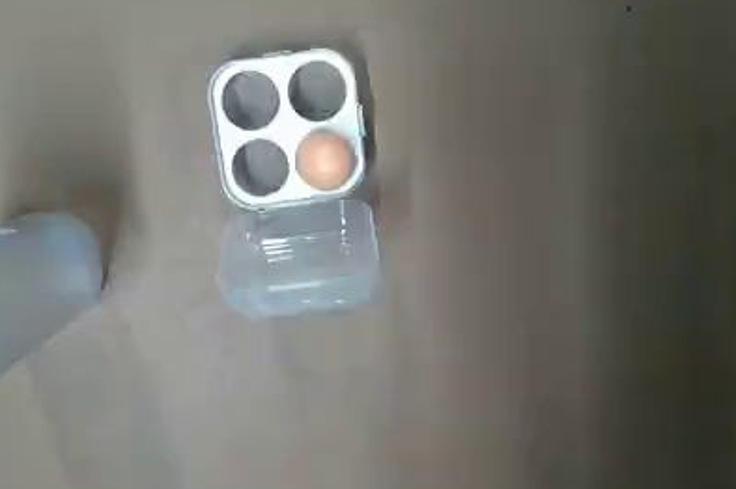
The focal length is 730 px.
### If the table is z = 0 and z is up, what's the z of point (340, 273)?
5.0in

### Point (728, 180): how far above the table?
0.0in

